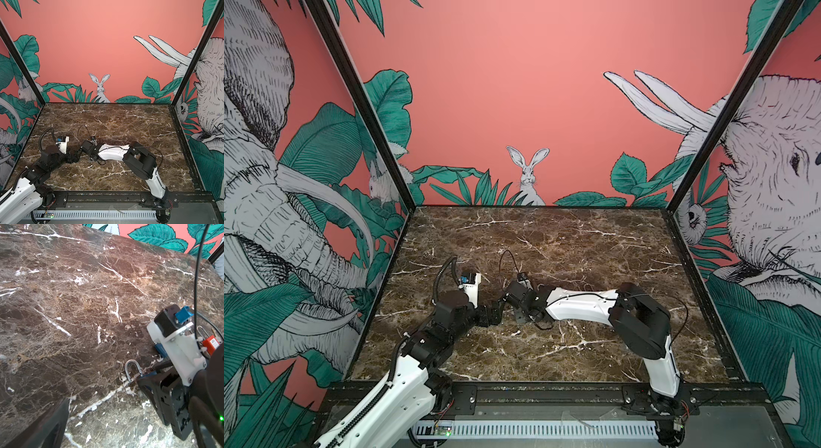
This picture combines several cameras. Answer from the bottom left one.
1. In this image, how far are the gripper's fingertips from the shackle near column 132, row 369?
approx. 0.160 m
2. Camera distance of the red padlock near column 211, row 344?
approx. 0.345 m
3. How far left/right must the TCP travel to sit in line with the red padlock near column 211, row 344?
right 0.234 m
